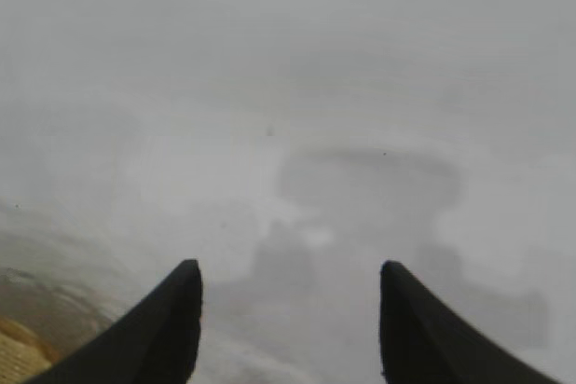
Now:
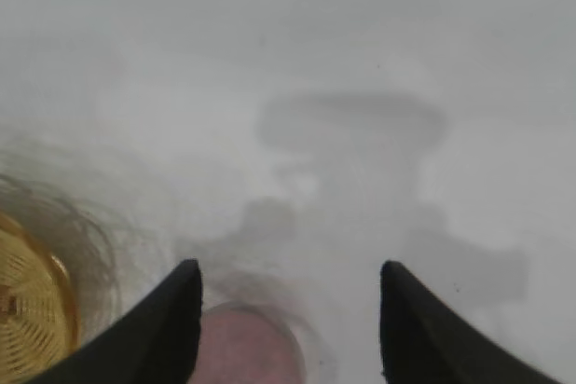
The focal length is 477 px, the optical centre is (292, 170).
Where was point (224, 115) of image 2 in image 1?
[235, 205]
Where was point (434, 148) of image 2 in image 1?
[448, 234]
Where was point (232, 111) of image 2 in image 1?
[243, 201]
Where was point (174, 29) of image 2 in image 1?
[187, 124]
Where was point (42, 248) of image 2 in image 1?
[54, 351]
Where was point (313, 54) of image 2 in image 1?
[321, 144]
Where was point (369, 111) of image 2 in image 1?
[379, 198]
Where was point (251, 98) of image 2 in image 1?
[261, 188]
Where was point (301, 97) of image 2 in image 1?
[311, 186]
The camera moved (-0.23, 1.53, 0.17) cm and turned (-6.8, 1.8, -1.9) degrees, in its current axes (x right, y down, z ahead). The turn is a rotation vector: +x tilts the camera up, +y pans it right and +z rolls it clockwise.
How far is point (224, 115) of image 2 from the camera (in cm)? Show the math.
Match in image 1: (235, 205)
Lens distortion: small
Without the rotation = (235, 205) rotated by (6.8, -1.8, 1.9) degrees = (220, 146)
Parallax in y = 146 - 115 = 31 px
Pixels from centre = 146 - 170 = -24 px
Depth = (focal length * move down - pixels from centre * move ahead) / parallax = (477 * 1.53 - (-24) * 0.17) / 31 = (729.81 - (-4.08)) / 31 = 733.89 / 31 = 23.7 cm
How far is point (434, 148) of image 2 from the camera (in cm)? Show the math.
Match in image 1: (448, 234)
Lens distortion: small
Without the rotation = (448, 234) rotated by (6.8, -1.8, 1.9) degrees = (429, 181)
Parallax in y = 181 - 148 = 33 px
Pixels from centre = 181 - 170 = 11 px
Depth = (focal length * move down - pixels from centre * move ahead) / parallax = (477 * 1.53 - 11 * 0.17) / 33 = (729.81 - 1.87) / 33 = 727.94 / 33 = 22.1 cm
